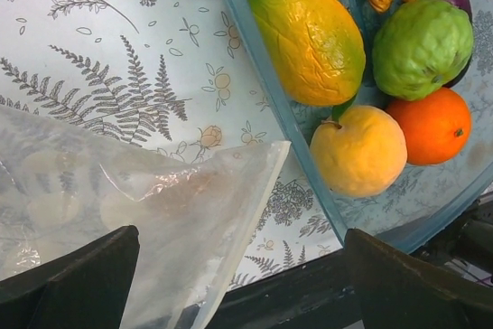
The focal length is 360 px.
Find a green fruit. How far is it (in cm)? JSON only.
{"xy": [424, 44], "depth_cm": 25.6}
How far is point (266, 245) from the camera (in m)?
0.348
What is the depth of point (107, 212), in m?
0.266
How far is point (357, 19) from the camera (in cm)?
30.5
